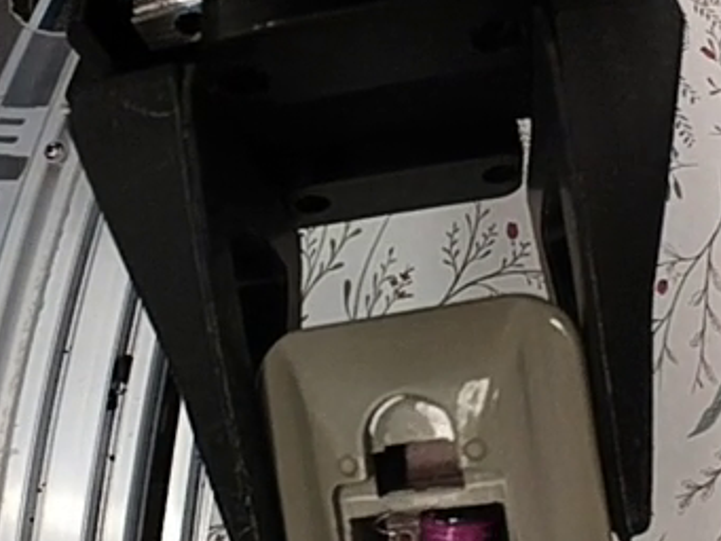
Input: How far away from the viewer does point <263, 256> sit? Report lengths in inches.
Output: Maybe 5.2 inches.
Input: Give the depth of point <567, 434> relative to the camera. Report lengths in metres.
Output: Estimated at 0.089 metres.
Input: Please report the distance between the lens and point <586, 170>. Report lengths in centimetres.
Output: 9.2 centimetres or so.
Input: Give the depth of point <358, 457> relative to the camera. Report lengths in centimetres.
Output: About 9.4 centimetres.
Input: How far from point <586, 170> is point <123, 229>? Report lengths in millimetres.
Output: 65 millimetres or so.
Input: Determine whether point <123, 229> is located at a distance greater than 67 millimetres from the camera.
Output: yes
